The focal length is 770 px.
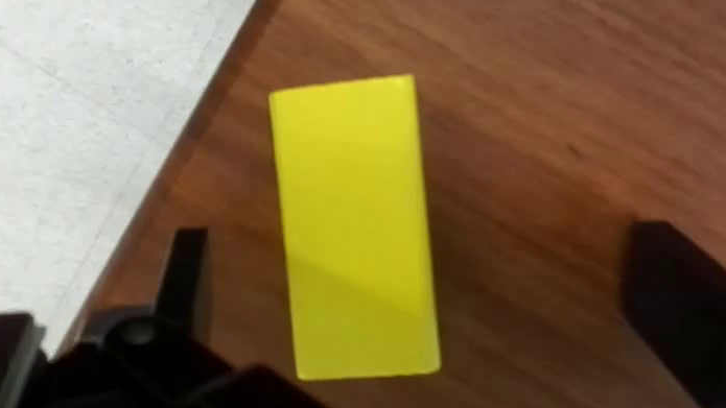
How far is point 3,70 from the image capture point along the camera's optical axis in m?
0.979

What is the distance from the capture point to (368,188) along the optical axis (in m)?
0.163

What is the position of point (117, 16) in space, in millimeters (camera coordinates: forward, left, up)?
(955, 317, 243)

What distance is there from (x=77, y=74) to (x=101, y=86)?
3.6 centimetres

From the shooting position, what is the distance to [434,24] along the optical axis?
0.163 m

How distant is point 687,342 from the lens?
14.5 centimetres

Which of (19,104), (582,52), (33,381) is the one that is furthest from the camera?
(19,104)

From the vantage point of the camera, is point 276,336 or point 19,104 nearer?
point 276,336

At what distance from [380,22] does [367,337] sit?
6.8 centimetres

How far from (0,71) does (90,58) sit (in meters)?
0.130

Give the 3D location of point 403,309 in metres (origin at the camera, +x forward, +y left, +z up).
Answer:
(0.165, -0.008, -0.022)

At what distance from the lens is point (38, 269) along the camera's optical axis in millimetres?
1028

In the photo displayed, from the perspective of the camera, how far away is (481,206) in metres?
0.167

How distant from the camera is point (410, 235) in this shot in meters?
0.164

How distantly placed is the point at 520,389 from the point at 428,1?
8.6 cm

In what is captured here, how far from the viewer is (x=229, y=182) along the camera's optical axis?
170mm

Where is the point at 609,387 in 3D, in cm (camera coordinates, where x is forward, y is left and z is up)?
(17.2, -5.2, -3.9)

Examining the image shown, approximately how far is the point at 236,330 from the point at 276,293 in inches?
0.49

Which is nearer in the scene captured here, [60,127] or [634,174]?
[634,174]

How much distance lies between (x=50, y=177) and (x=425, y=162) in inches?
36.99

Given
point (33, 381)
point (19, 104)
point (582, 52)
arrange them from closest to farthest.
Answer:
point (33, 381), point (582, 52), point (19, 104)

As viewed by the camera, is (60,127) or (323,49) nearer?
(323,49)

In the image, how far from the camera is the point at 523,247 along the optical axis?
16.8 centimetres
